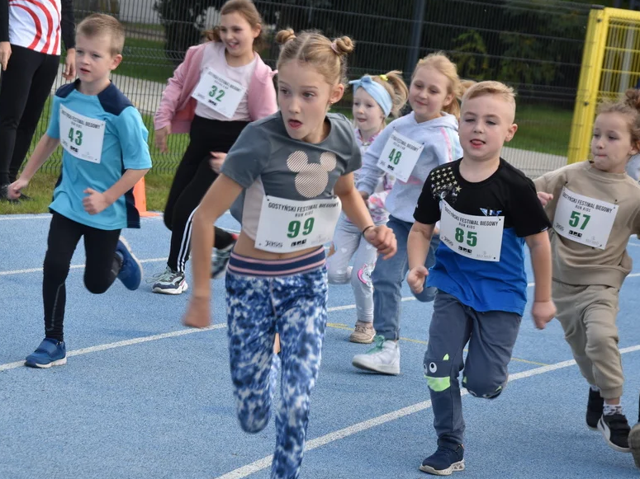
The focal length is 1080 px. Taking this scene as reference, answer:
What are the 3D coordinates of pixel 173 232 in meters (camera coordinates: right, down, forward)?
(-1.05, -0.05, 7.68)

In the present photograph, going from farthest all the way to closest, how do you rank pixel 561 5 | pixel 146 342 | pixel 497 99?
pixel 561 5, pixel 146 342, pixel 497 99

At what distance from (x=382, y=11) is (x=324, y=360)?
7295mm

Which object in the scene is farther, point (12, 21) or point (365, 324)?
point (12, 21)

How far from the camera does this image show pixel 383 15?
13010mm

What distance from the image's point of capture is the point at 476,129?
4.72m

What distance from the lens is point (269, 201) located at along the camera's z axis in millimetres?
3994

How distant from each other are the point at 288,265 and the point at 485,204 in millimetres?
1112

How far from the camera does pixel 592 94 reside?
1554 centimetres

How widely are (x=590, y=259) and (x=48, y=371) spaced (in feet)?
9.39

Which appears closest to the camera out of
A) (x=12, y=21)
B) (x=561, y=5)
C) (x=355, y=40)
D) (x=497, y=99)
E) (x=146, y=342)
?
(x=497, y=99)

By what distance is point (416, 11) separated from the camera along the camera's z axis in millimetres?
13379

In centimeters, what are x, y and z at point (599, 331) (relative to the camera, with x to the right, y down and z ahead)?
(135, 45, 521)

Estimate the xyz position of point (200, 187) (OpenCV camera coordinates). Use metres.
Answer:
(-0.83, -0.36, 7.40)

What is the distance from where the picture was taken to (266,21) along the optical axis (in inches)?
471

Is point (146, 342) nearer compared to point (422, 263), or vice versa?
point (422, 263)

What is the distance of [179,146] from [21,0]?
371 centimetres

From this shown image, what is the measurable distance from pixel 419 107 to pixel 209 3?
5631 mm

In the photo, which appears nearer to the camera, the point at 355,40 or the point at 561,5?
the point at 355,40

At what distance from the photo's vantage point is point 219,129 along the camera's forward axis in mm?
7534

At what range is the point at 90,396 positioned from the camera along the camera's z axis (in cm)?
534

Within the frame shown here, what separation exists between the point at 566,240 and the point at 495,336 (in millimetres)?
915

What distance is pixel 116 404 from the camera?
5277 mm
